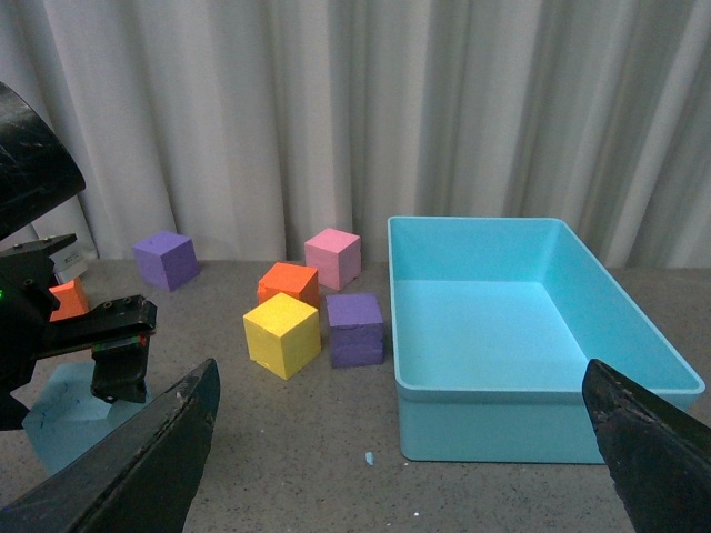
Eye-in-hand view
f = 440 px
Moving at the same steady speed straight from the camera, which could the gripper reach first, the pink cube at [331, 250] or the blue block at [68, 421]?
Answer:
The blue block
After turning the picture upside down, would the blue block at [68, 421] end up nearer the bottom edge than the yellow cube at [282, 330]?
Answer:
No
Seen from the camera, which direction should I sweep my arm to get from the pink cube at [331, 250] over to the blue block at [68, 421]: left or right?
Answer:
Left
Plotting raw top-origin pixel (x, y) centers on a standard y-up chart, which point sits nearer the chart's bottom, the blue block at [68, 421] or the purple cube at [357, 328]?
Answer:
The purple cube
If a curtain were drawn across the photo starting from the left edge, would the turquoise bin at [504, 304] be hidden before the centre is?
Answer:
No
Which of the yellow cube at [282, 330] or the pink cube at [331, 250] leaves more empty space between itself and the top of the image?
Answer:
The yellow cube
